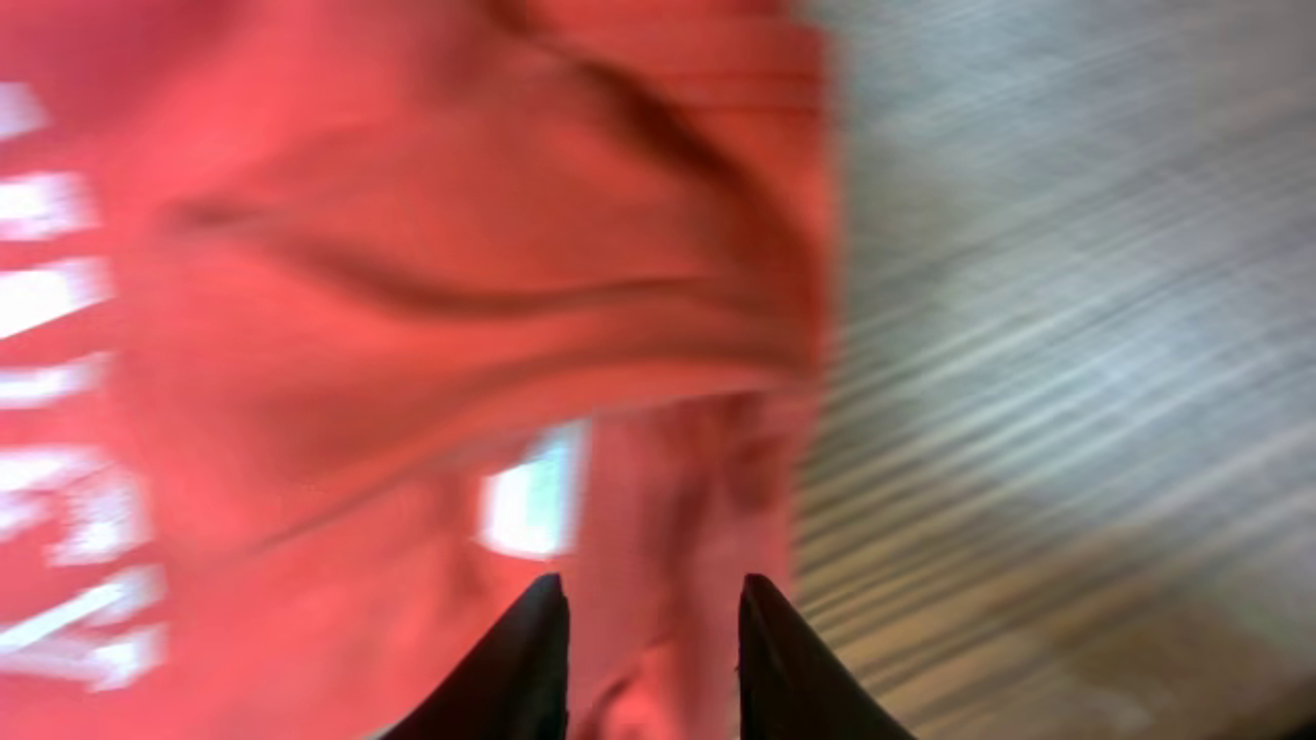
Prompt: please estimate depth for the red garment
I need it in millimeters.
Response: Approx. 157 mm.

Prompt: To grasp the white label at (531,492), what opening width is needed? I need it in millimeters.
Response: Approx. 23 mm.

